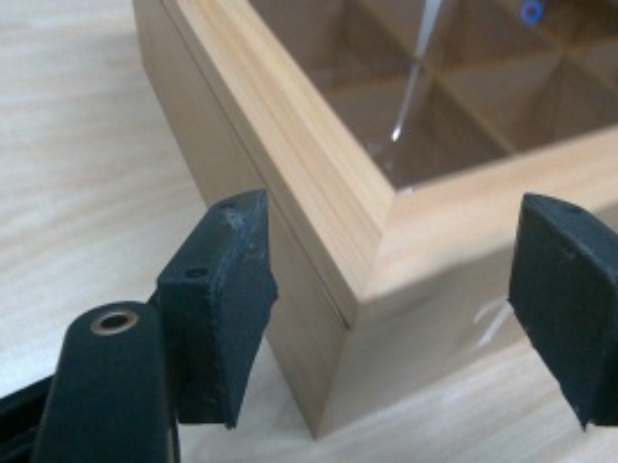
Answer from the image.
camera range to the point at column 306, row 318:
13.5 centimeters
camera range to the point at column 343, row 214:
11.5 centimeters
camera range to the point at column 45, row 341:
18.4 centimeters
camera range to the point at column 70, row 140:
24.9 centimeters
camera range to the point at column 554, row 105:
21.7 centimeters
